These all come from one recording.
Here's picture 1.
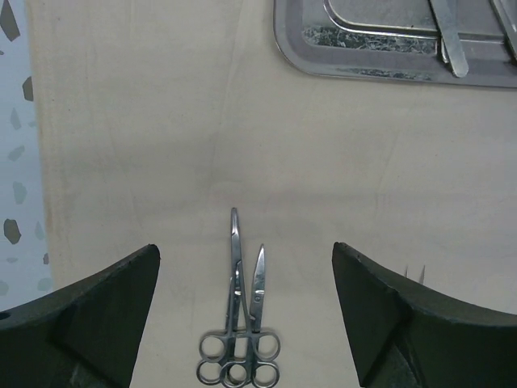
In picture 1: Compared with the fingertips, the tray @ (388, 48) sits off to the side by 0.102 meters to the right.
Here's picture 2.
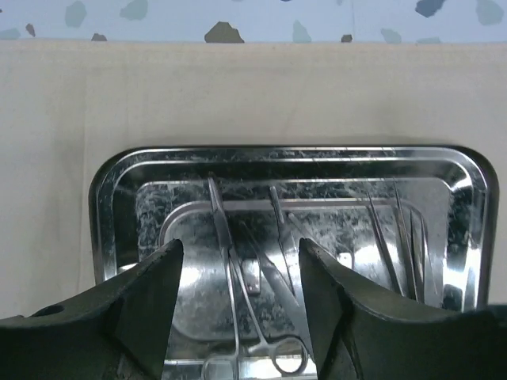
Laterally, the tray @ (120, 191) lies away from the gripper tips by 0.073 meters to the left.
